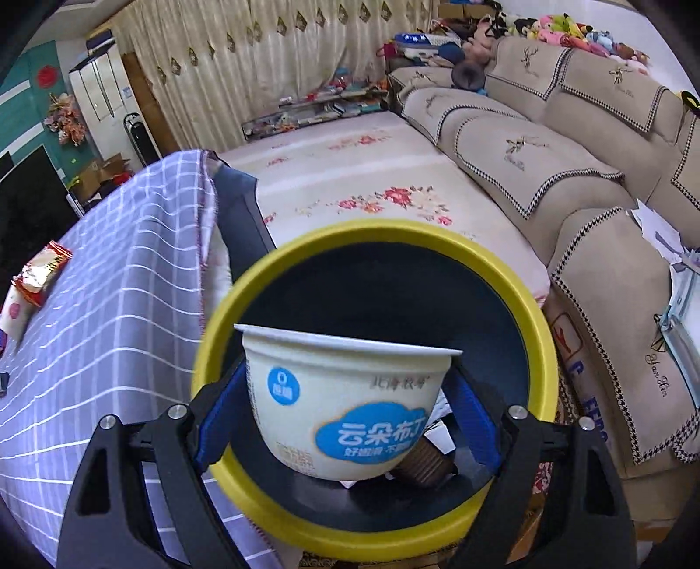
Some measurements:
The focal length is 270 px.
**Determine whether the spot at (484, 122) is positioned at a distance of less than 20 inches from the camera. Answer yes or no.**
No.

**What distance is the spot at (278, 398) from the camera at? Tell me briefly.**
Depth: 3.2 inches.

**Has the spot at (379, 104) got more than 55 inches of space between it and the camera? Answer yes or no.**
Yes.

